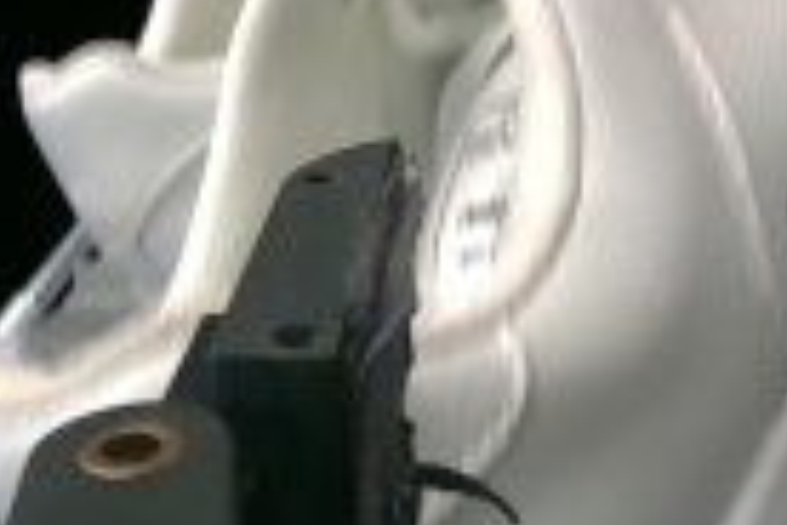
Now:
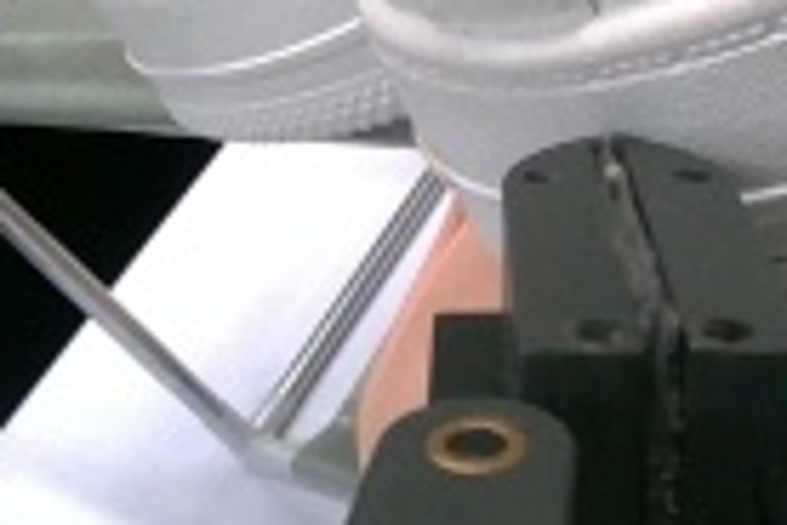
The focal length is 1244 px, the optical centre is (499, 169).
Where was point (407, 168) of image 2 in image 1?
hidden
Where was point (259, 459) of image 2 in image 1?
out of view
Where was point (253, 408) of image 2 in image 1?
out of view
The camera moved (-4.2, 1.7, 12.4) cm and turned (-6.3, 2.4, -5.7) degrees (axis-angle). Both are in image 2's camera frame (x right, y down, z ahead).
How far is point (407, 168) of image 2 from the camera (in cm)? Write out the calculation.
Same point in image 1: hidden, so can't triangulate
Depth by eye ≈ 53.3 cm
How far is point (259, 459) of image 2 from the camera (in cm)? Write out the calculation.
Same point in image 1: out of view, so can't triangulate
Depth by eye ≈ 44.6 cm
